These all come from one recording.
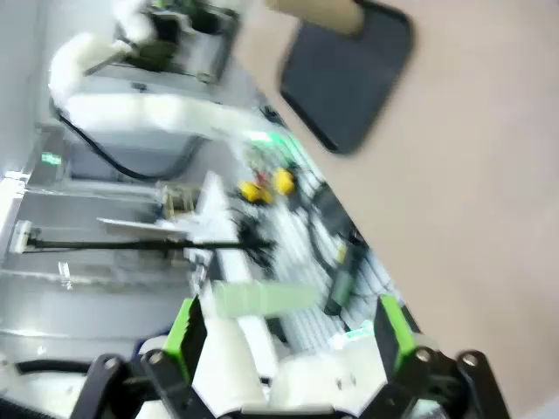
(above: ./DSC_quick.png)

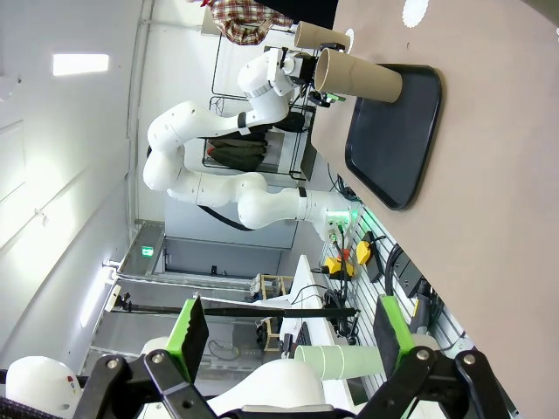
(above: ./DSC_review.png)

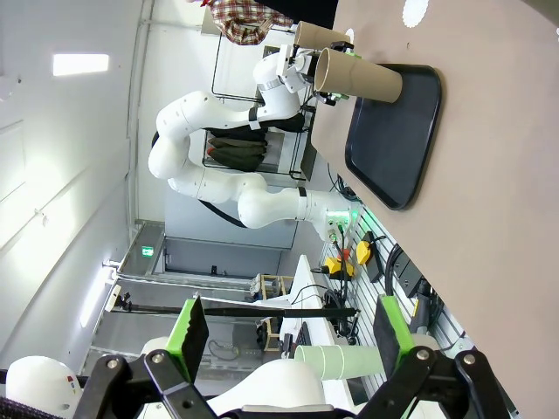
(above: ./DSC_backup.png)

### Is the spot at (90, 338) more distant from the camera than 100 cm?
Yes

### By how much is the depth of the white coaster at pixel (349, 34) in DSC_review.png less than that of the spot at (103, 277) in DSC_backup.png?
248.1 cm

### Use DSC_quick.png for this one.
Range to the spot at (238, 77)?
~328.1 cm

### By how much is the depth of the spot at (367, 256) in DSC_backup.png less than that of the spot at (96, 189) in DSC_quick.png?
252.5 cm

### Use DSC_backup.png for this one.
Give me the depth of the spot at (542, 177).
~24.8 cm

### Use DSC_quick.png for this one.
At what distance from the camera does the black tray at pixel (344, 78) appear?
~50.5 cm

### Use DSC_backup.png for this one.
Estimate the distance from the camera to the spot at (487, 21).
~30.8 cm

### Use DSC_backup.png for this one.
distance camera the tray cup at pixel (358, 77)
~51.9 cm

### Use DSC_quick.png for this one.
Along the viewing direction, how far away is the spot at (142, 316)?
~310.5 cm

